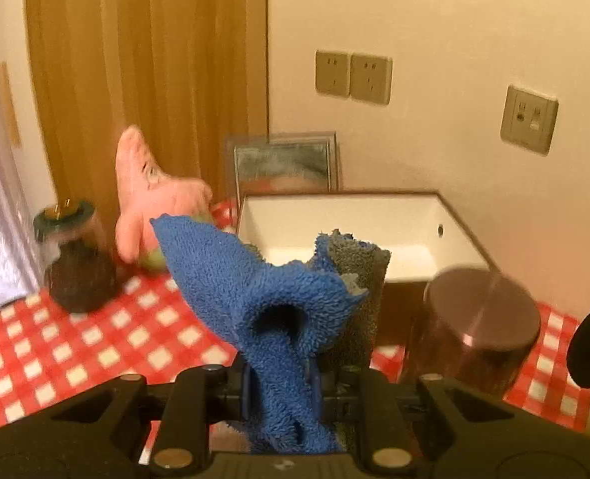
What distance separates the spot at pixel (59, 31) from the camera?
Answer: 42.8 centimeters
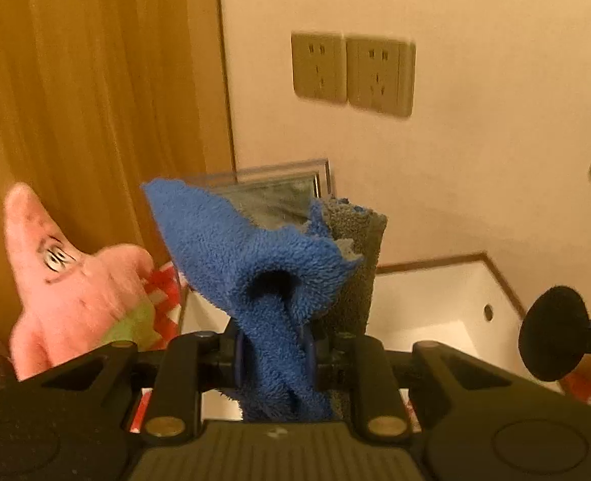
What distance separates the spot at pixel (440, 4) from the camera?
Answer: 31.4 centimeters
